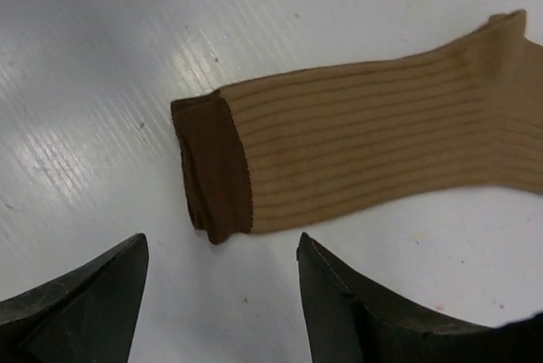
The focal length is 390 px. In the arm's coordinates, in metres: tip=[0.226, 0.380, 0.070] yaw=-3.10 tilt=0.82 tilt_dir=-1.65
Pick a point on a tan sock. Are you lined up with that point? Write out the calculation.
Tan sock: at (374, 136)
Where the gripper would land if it went straight down: (214, 229)
Gap right in the picture ≈ 0.086 m
Gap up in the picture ≈ 0.047 m
Picture right, in the arm's axes = (cos(yaw), sin(yaw)) = (cos(-3.10), sin(-3.10)) = (-0.999, -0.042)
Picture up, in the arm's axes = (-sin(yaw), cos(yaw)) = (0.042, -0.999)
Move = gap right × picture right + gap up × picture up = 0.086 × (-0.999, -0.042) + 0.047 × (0.042, -0.999) = (-0.084, -0.051) m
Target = tip + move = (0.226, 0.380) + (-0.084, -0.051) = (0.142, 0.329) m
Distance to move = √((-0.084)² + (-0.051)²) = 0.098 m
Lined up (within 0.02 m)? 0.098 ≥ 0.02, so no
